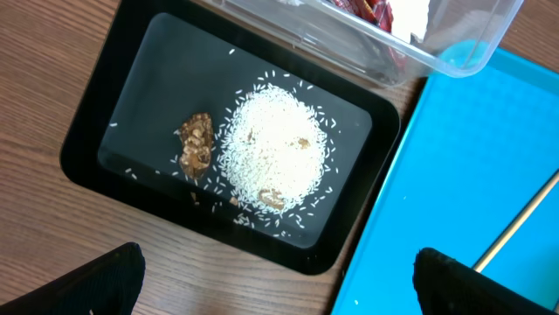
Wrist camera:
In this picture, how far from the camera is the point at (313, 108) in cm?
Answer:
~29.5 centimeters
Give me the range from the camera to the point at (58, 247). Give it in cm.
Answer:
~29.2 centimeters
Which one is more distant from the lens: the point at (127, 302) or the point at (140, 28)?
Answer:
the point at (140, 28)
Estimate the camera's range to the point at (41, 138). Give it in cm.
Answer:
~27.7 centimeters
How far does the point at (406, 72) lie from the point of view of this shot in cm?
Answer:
~26.4 centimeters
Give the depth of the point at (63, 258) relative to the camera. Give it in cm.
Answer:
~29.4 centimeters
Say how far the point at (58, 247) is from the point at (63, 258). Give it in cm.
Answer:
~1.3 centimeters
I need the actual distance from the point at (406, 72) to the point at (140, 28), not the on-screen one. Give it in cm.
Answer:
~25.4 centimeters
